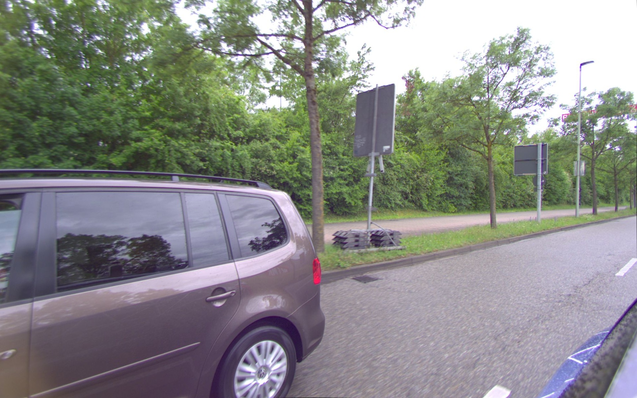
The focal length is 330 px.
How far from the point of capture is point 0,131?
892 cm

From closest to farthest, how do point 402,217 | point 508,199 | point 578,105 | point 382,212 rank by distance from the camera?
point 402,217 → point 382,212 → point 578,105 → point 508,199

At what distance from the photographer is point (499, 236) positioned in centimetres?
1146

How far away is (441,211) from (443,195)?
7.24 feet

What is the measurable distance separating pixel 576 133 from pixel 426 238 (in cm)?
2307

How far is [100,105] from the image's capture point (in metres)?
10.4

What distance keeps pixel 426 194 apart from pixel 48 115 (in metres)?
21.0

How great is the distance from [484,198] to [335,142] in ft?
56.4

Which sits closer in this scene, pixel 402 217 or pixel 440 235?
pixel 440 235

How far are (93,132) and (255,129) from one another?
20.5ft

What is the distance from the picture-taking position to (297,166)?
15525 millimetres

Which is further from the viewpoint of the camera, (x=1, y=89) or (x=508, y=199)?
(x=508, y=199)

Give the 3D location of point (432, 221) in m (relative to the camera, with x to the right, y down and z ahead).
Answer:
(6.11, 1.29, 16.97)

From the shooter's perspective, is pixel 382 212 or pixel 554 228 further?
pixel 382 212

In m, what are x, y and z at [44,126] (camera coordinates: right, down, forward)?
(-7.79, -1.90, 9.52)

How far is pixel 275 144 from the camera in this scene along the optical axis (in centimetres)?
1447

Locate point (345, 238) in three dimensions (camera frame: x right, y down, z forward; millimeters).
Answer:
(703, 941, 7347)

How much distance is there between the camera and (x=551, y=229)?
49.1ft

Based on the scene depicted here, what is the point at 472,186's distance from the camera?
2552 centimetres

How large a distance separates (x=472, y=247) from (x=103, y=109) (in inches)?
475

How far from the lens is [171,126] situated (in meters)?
11.8

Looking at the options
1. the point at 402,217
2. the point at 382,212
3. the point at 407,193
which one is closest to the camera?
the point at 402,217

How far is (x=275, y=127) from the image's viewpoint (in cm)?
1603
